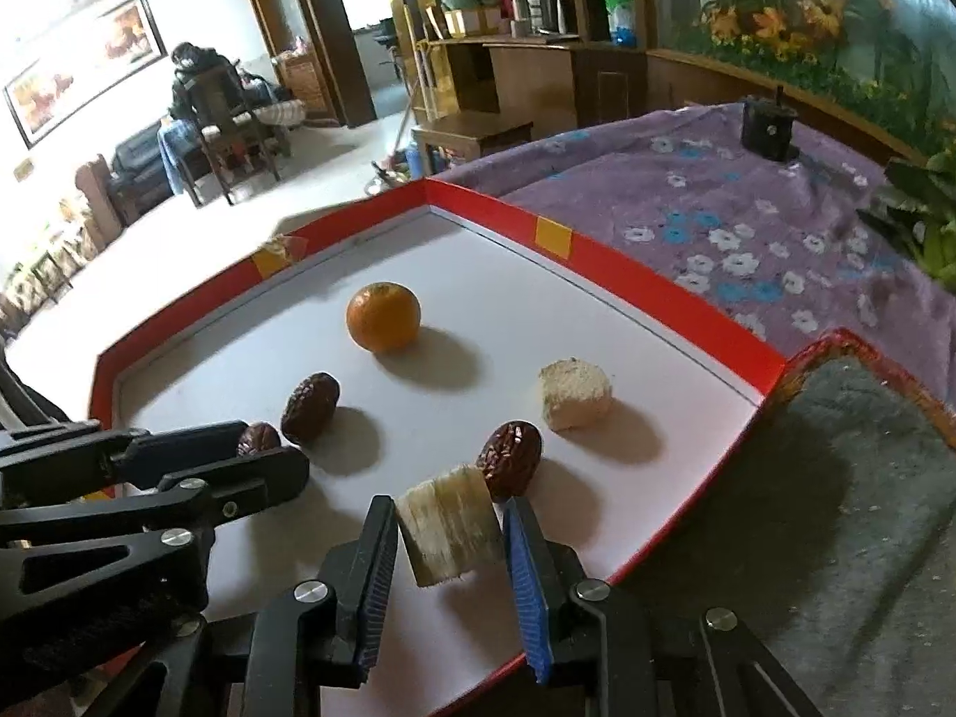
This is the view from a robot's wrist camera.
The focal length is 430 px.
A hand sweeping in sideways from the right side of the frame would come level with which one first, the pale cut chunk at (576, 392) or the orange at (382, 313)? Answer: the pale cut chunk
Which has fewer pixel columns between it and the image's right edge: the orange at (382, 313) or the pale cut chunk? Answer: the pale cut chunk
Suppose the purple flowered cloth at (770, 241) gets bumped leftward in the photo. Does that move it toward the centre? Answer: yes
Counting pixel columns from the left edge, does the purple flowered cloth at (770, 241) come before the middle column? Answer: no
